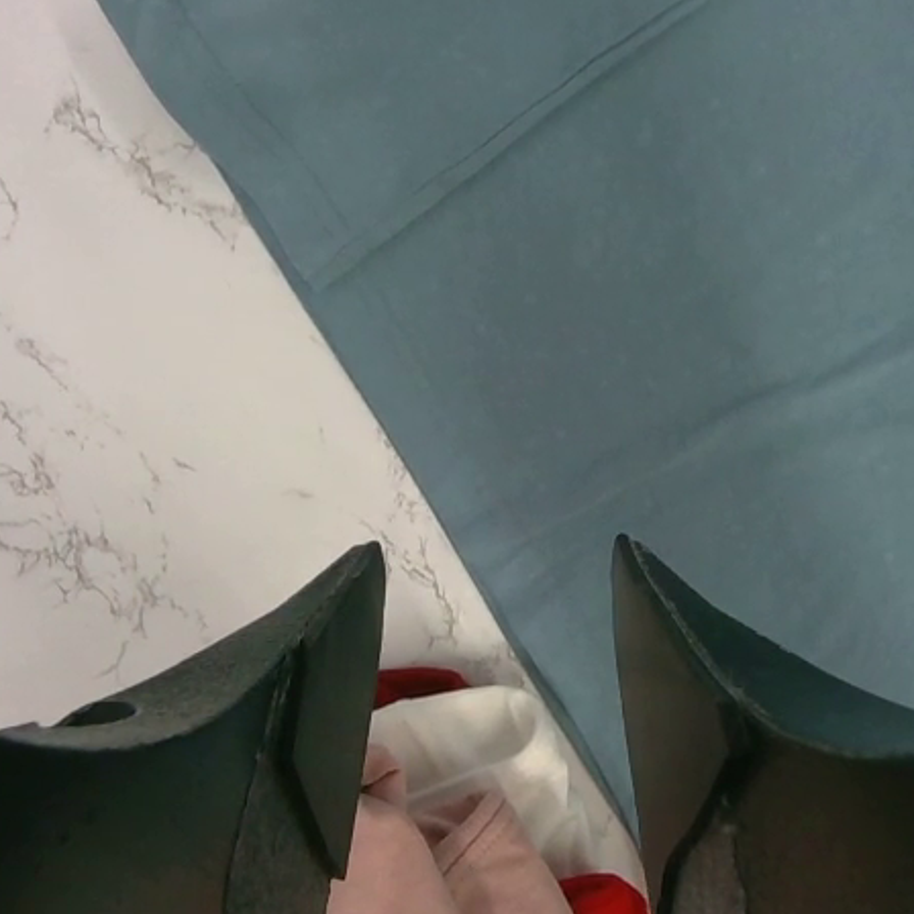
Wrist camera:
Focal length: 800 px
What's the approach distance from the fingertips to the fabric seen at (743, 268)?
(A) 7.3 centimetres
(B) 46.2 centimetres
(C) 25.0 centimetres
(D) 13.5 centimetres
D
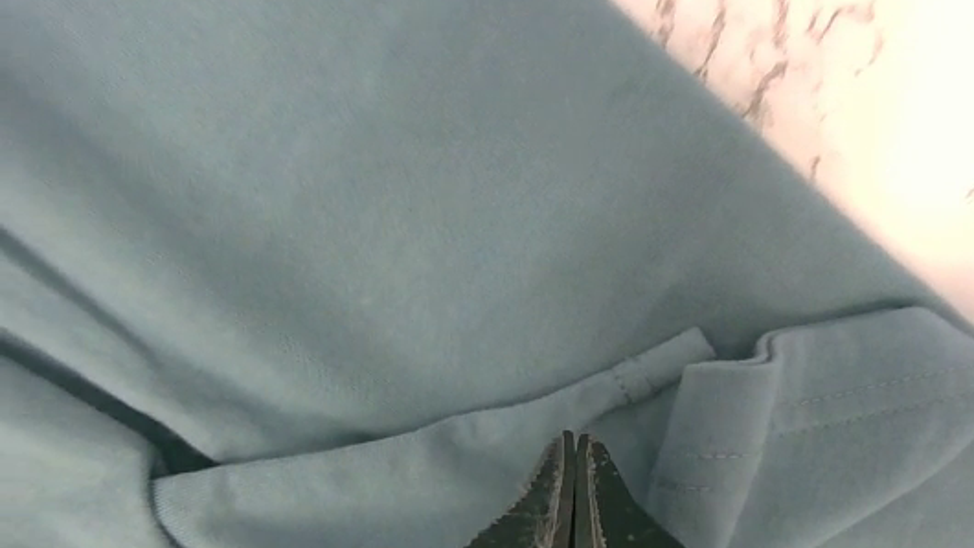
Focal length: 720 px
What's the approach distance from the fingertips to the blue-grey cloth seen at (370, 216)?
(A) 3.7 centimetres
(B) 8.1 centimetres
A
